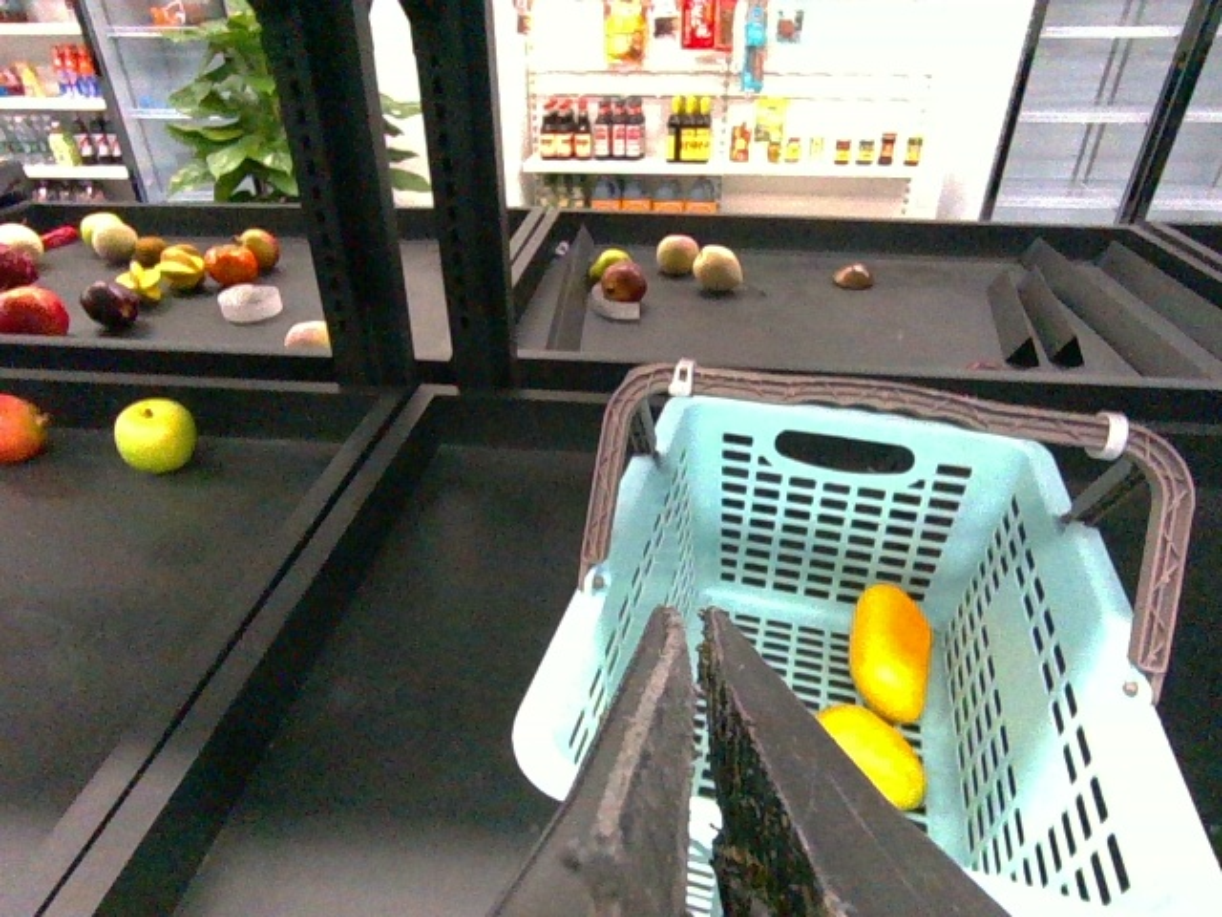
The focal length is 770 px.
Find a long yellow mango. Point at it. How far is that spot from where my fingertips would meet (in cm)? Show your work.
Where the fingertips would meet: at (687, 607), depth ≈ 10.2 cm
Long yellow mango: at (892, 635), depth ≈ 57.9 cm
Ahead = object depth - fingertip depth = 57.9 - 10.2 = 47.7 cm
Right of the fingertips ≈ 20.5 cm
Down from the fingertips ≈ 10.8 cm
Straight-line distance = √(ahead² + right² + down²) = √(47.7² + 20.5² + 10.8²) = 53.0 cm
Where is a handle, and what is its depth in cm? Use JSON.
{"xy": [1173, 497], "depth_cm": 35.4}
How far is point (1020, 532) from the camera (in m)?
0.53
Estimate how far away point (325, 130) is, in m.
0.77
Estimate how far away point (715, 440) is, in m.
0.63
